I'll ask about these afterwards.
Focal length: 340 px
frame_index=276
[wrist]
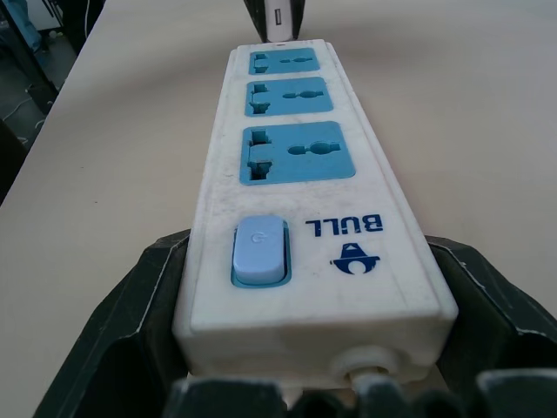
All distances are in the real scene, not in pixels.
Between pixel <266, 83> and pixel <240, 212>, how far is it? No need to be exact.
The direct distance between pixel <240, 212> and pixel <266, 83> works out to 3 inches.
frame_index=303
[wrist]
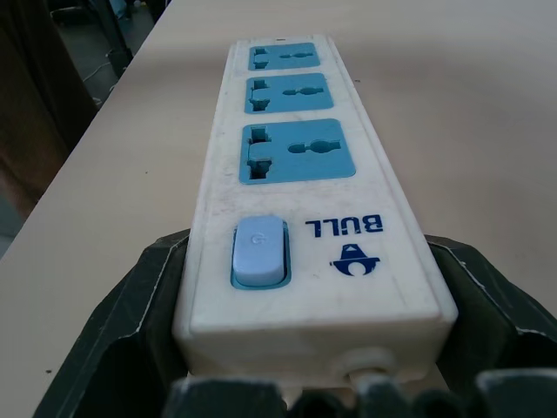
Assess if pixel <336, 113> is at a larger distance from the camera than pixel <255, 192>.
yes
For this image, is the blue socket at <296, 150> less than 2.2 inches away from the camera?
no
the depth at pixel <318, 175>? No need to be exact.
Pixel <318, 175> appears at a camera distance of 4 inches.
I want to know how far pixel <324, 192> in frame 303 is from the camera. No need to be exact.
The camera is separated from pixel <324, 192> in frame 303 by 3 inches.
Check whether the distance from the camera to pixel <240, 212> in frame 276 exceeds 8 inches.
no
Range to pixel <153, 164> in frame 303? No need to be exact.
Along the camera's viewing axis, pixel <153, 164> in frame 303 is 7 inches out.
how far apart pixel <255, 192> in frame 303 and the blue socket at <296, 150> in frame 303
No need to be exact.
The actual distance between pixel <255, 192> in frame 303 and the blue socket at <296, 150> in frame 303 is close to 1 inch.
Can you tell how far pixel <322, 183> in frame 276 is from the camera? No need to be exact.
Pixel <322, 183> in frame 276 lies at roughly 4 inches from the camera.
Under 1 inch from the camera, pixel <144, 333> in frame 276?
no
